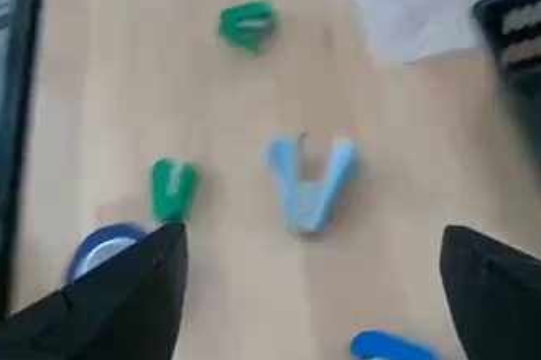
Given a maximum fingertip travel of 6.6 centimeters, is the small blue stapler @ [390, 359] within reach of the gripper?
No.

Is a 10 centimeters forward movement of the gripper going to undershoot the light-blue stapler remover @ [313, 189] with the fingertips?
Yes.

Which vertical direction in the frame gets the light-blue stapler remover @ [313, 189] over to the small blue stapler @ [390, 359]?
down

